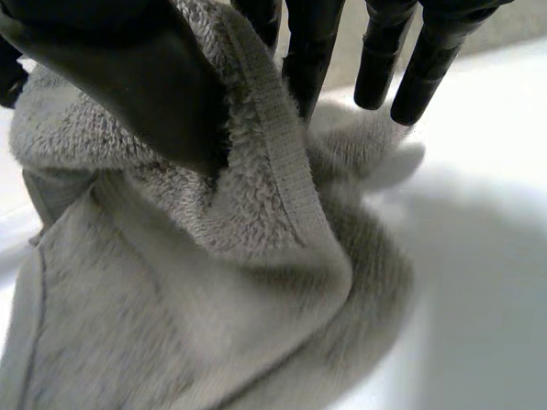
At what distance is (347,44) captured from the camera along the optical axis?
2.153ft

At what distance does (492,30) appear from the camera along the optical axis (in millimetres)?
554

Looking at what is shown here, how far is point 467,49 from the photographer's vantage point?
575 millimetres

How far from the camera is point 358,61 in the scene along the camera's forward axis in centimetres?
66.3

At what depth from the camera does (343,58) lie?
671 mm

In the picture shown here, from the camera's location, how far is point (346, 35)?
0.649 m

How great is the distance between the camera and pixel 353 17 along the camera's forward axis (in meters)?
0.631

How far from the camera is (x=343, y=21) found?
641 mm

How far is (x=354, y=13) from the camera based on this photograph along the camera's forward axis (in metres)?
0.627
